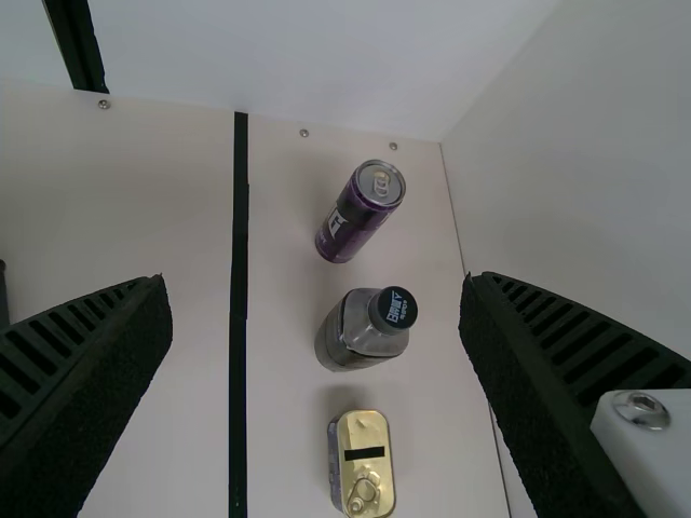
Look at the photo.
How far is the can near (358, 212) from where the picture was taken, in centimeters?
Answer: around 43.2 centimetres
camera to pixel (278, 157) distance pls
[centimeters]
Answer: around 57.9 centimetres
Of pixel (35, 78) and pixel (550, 404), is the latter farther from the camera? Reply YES or NO.
Answer: NO
